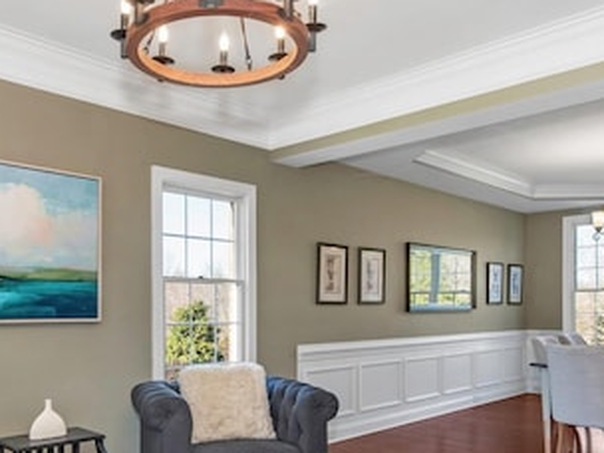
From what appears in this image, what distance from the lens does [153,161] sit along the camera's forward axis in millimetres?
4233

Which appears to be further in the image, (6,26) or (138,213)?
(138,213)

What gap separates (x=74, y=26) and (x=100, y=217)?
108 centimetres

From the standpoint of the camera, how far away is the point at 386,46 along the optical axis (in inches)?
150

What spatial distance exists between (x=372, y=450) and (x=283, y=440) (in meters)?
2.01

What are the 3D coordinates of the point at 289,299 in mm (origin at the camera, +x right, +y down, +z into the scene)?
(-119, 609, 5207)

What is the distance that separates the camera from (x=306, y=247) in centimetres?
546

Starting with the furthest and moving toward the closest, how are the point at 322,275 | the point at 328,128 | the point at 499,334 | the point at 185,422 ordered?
the point at 499,334 → the point at 322,275 → the point at 328,128 → the point at 185,422

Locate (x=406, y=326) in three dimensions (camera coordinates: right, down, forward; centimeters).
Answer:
(105, 106, 667)

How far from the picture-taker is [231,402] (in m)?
3.56

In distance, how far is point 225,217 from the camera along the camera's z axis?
485 cm

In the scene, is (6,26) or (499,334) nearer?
(6,26)

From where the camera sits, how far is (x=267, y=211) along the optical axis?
16.7ft

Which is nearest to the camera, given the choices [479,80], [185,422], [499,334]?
[185,422]

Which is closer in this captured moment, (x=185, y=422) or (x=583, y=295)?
(x=185, y=422)

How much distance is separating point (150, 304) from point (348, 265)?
234 centimetres

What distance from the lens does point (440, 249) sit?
23.9 feet

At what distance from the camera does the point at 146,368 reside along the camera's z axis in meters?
4.01

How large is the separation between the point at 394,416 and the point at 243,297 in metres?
2.41

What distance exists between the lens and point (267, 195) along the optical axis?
509 cm

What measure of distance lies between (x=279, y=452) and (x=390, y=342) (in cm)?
316

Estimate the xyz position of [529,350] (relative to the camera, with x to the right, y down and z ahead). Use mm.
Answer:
(3060, 1736, 8970)

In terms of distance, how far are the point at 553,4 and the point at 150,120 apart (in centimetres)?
238
